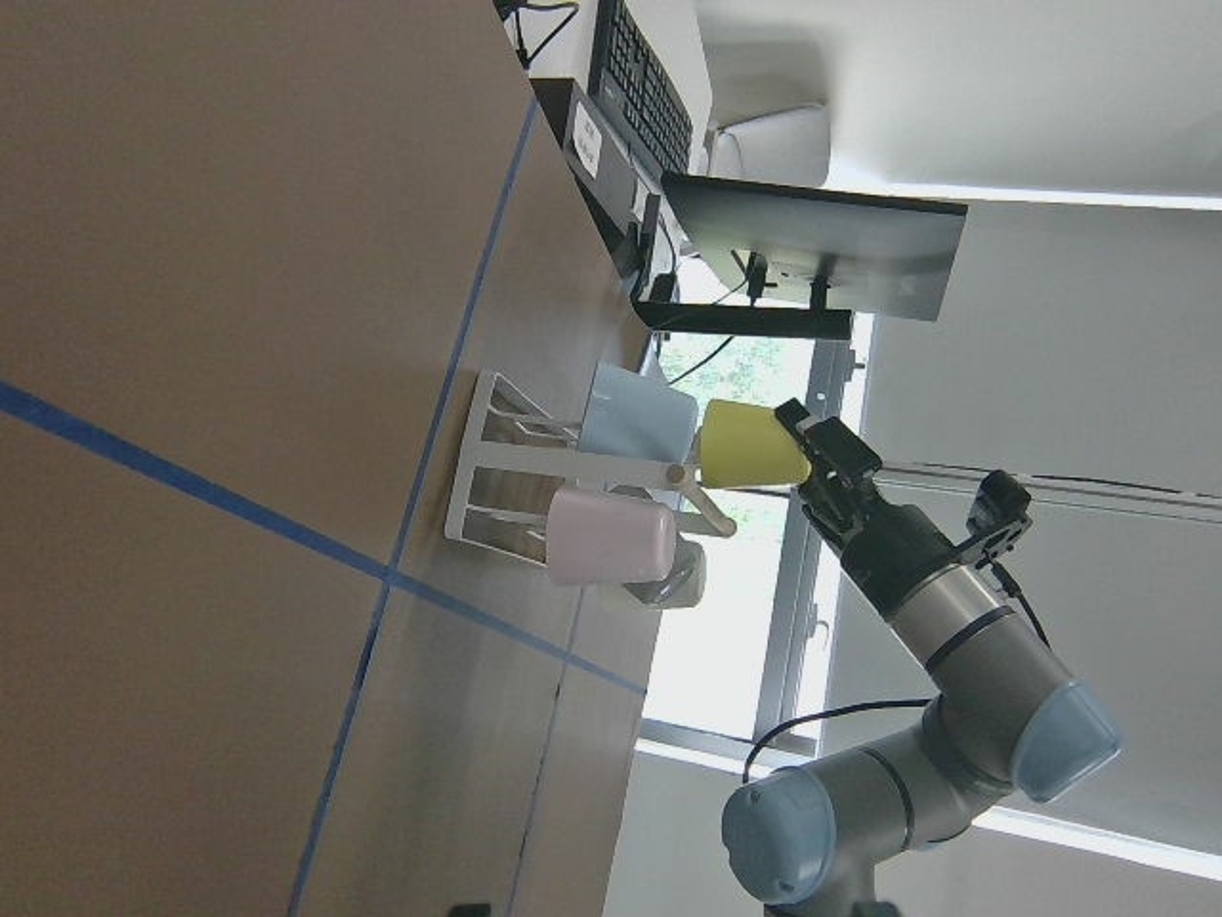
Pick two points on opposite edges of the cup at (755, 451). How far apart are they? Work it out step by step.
Actual size ≈ 6.6 cm
Endpoints: (755, 405), (755, 486)
Size in pixels = 486 - 405 = 81 px
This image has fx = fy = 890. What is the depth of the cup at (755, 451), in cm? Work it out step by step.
Distance from the camera = focal length * actual size / size in pixels = 890 * 6.6 / 81 = 72.5 cm
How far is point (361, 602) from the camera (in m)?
0.565
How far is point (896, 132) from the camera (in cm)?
247.2
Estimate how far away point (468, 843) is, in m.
0.770
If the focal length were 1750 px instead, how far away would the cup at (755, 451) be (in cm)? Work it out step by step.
Distance from the camera = focal length * actual size / size in pixels = 1750 * 6.6 / 81 = 142.6 cm
